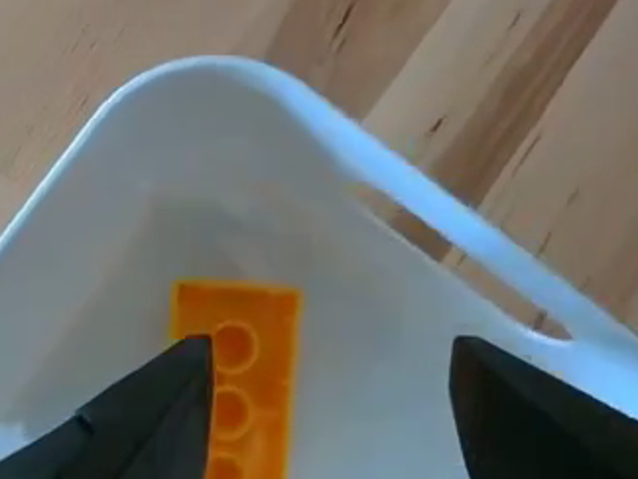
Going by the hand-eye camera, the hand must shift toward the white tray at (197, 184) up.
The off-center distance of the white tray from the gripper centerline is 4 cm to the left.
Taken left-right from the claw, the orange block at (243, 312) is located 2 cm to the left.
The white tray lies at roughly 19 cm from the camera.
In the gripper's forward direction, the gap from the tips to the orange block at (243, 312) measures 4 cm.
